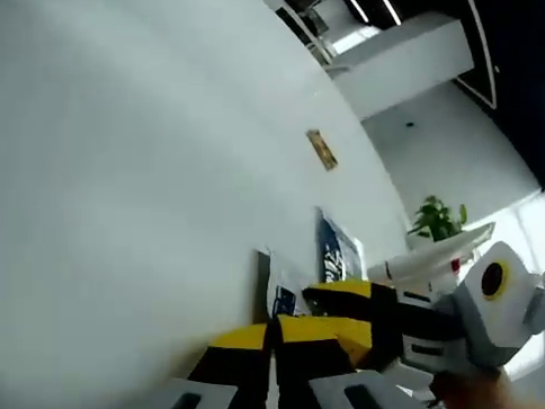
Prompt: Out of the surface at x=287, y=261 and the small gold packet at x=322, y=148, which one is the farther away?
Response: Of the surface at x=287, y=261 and the small gold packet at x=322, y=148, the one sitting further away is the small gold packet at x=322, y=148.

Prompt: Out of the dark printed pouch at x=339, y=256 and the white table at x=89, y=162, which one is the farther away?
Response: Of the dark printed pouch at x=339, y=256 and the white table at x=89, y=162, the one sitting further away is the dark printed pouch.

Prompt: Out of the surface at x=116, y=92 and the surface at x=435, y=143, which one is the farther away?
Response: Of the surface at x=116, y=92 and the surface at x=435, y=143, the one sitting further away is the surface at x=435, y=143.

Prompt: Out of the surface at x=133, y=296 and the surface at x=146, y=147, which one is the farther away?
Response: Of the surface at x=133, y=296 and the surface at x=146, y=147, the one sitting further away is the surface at x=146, y=147.

